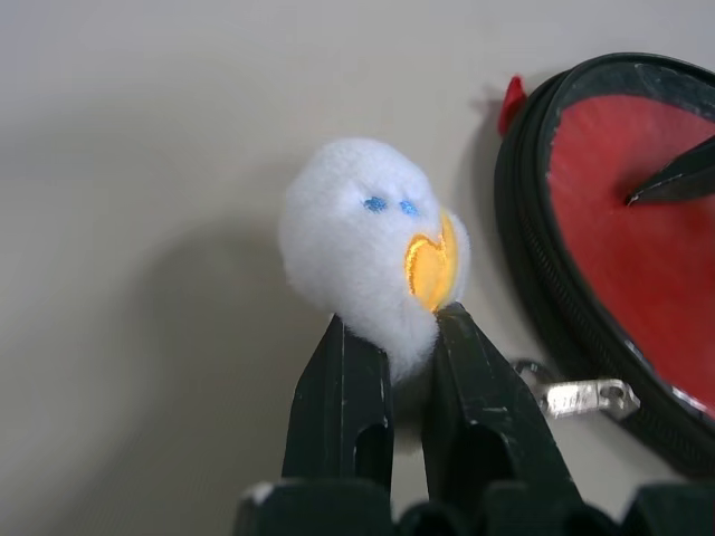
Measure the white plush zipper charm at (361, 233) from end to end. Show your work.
Actual size ≈ 3.8 cm
Opposite edges: (300, 172), (437, 309)
Size in pixels = √((437 - 300)² + (309 - 172)²) = 194 px
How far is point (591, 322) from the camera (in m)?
0.125
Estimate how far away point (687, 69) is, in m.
0.192
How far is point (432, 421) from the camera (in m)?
0.071
